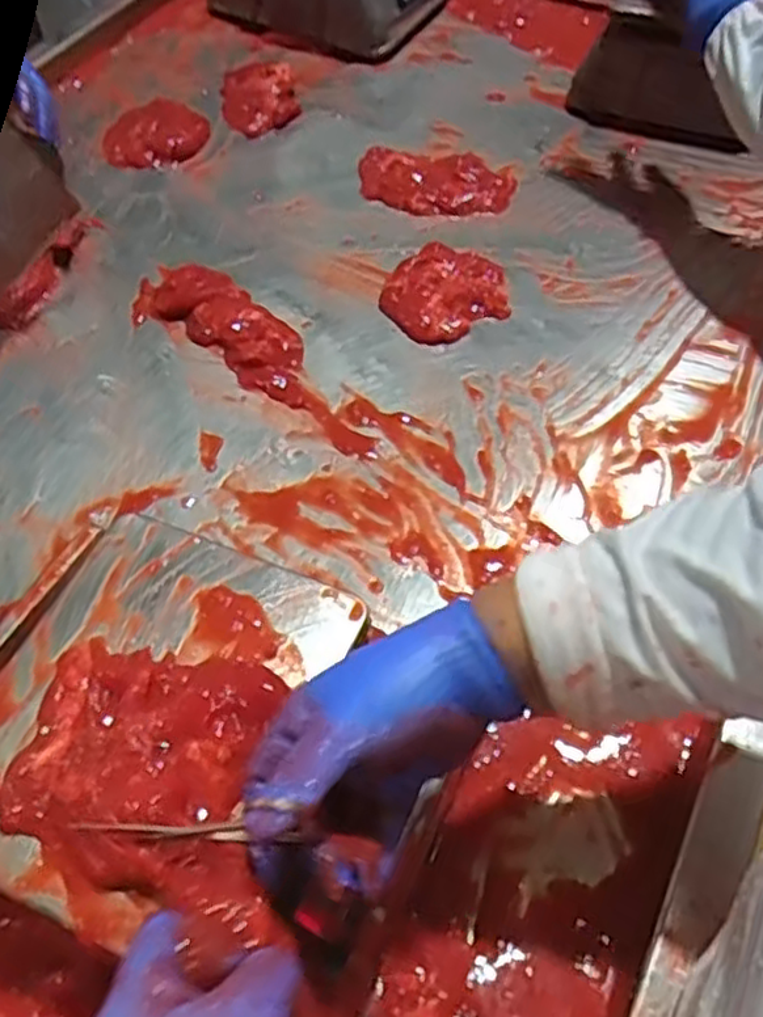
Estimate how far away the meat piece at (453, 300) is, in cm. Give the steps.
Endpoints: (379, 296), (508, 295)
Physical size ≈ 13.3 cm
Size in pixels = √((508 − 379)² + (296 − 295)²) = 129 px
Focal length ≈ 810 px
Depth = focal length × physical size / size in pixels = 810 × 13.3 / 129 = 83.5 cm
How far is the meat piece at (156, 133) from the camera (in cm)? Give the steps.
Endpoints: (101, 144), (210, 124)
Physical size ≈ 13.3 cm
Size in pixels = √((210 − 101)² + (144 − 124)²) = 111 px
Depth = focal length × physical size / size in pixels = 810 × 13.3 / 111 = 97.1 cm
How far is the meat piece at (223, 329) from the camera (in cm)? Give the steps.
Endpoints: (137, 294), (308, 395)
Physical size ≈ 19.9 cm
Size in pixels = √((308 − 137)² + (395 − 294)²) = 199 px
Depth = focal length × physical size / size in pixels = 810 × 19.9 / 199 = 81.0 cm
